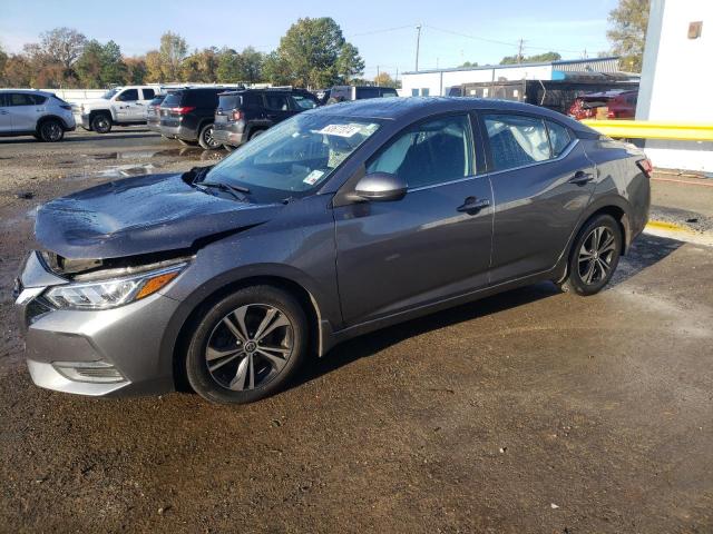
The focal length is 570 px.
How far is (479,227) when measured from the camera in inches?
152

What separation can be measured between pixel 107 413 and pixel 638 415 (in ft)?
9.73

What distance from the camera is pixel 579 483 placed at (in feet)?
8.59

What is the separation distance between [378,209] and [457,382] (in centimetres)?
117

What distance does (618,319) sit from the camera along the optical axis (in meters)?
4.50

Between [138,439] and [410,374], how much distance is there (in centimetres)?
163

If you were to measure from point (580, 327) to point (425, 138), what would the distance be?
1906 millimetres

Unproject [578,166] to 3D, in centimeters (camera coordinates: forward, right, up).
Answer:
(448, 175, 79)

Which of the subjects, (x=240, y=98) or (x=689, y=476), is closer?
(x=689, y=476)

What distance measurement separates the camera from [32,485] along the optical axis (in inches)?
102

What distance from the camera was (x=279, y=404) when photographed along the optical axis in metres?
3.28

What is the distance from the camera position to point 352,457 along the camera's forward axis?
9.24 feet

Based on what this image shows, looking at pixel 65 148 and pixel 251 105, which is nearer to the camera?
pixel 251 105

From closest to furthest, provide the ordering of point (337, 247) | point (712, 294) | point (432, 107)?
point (337, 247), point (432, 107), point (712, 294)

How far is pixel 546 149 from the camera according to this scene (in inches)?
174

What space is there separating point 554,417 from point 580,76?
1319 inches

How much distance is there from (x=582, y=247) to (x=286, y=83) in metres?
78.2

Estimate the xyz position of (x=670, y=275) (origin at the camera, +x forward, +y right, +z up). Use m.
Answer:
(5.54, 3.05, -0.08)

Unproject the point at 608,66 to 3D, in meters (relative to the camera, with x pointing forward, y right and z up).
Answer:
(53.06, 23.50, 18.72)

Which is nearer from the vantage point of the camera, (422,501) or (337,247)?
(422,501)

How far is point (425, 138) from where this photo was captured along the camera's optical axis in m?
3.80

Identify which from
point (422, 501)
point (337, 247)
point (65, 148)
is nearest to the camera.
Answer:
point (422, 501)

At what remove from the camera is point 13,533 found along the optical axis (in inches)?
91.0
